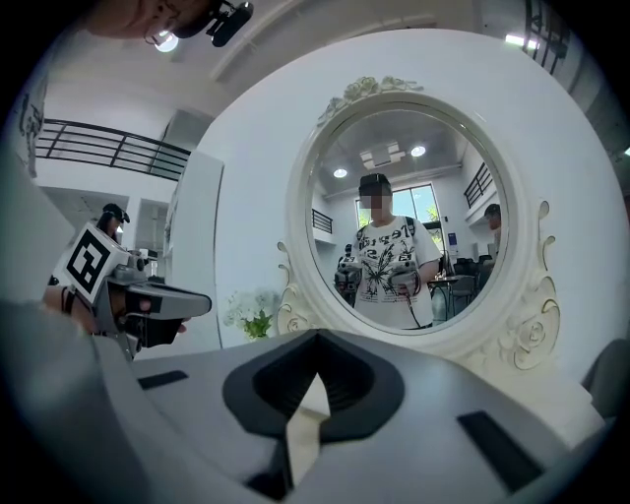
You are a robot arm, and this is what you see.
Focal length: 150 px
Prompt: what is distance of pixel (x=202, y=261) to the camera
[cm] Leave out the unit.
Response: 74.1

Prompt: Can you tell me whether pixel (x=355, y=185) or pixel (x=270, y=173) is closer to the camera?
Response: pixel (x=355, y=185)

Prompt: How far from the camera would you say pixel (x=338, y=135) is, in cm? Leave out the unit.
Response: 35.1

Prompt: Judging from the image, how far is pixel (x=288, y=316) from pixel (x=338, y=135), in cm? Leave out the unit.
Response: 52.9

Prompt: Report the point-to-point distance between pixel (x=202, y=261) and pixel (x=426, y=197). [cm] Leave out the unit.
Response: 104.0

